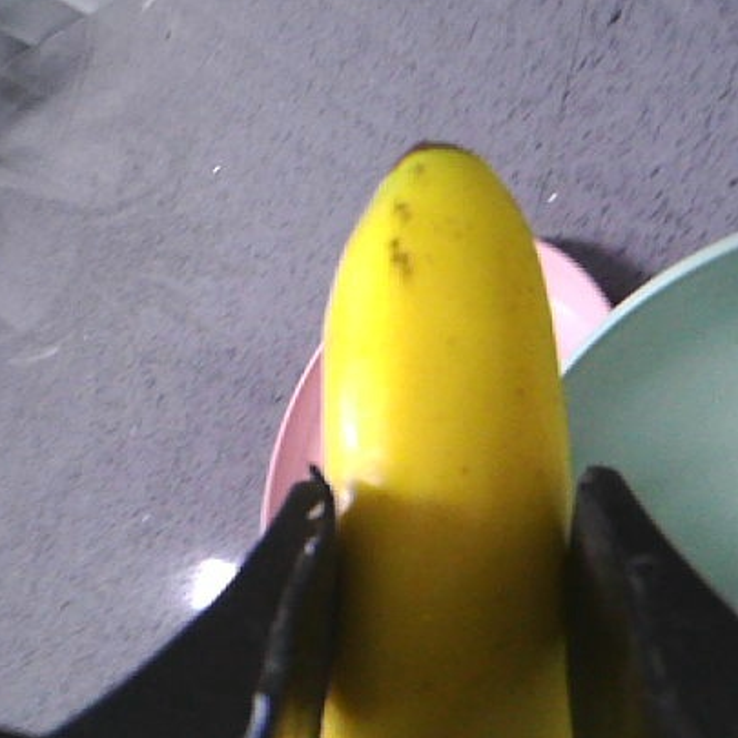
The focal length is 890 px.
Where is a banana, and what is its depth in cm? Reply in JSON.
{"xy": [445, 432], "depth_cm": 10.2}
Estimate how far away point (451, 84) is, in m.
0.480
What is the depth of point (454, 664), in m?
0.097
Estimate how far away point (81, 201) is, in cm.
83.2
